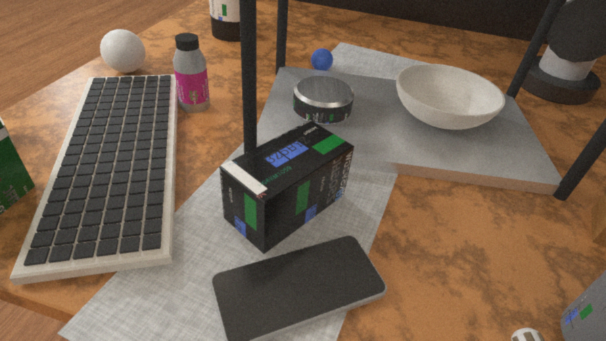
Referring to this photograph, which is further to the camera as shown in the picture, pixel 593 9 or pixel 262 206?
pixel 593 9

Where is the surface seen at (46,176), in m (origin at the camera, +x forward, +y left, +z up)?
(0.430, 0.293, -0.007)

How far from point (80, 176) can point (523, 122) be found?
600mm

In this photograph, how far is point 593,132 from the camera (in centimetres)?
59.5

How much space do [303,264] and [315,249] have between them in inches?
0.82

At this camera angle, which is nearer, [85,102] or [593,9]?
[85,102]

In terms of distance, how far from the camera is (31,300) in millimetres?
321

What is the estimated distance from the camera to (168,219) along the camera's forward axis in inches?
14.78

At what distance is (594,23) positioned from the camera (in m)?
0.582

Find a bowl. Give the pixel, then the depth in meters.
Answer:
(448, 96), 0.590 meters

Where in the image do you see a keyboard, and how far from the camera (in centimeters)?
(109,185), 40.5 centimeters

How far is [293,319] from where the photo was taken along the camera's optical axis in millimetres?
313

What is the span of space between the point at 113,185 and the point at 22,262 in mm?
106

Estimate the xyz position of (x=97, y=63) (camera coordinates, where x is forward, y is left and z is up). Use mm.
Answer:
(643, 350, 183)

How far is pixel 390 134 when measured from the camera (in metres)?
0.515

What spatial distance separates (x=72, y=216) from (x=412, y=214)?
353mm

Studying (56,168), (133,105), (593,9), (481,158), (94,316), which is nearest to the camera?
(94,316)

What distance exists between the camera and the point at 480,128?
1.786 ft

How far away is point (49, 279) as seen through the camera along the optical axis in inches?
12.92

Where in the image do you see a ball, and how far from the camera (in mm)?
(322, 59), 651 mm
